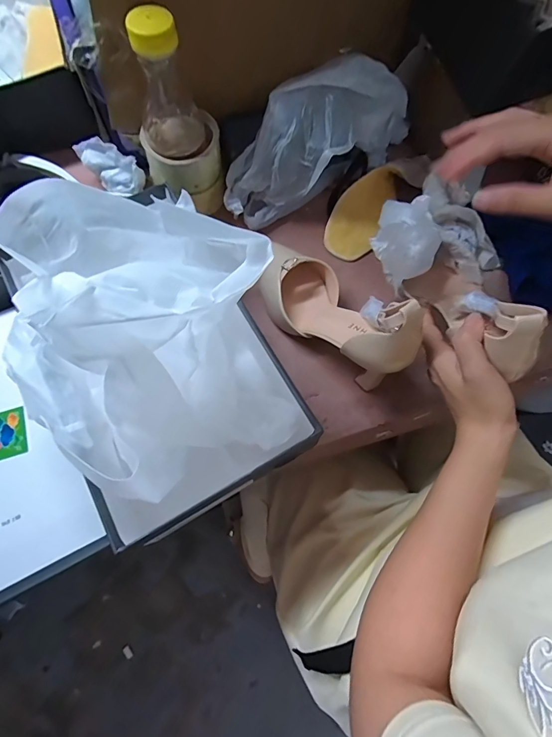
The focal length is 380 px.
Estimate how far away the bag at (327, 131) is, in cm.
43.5
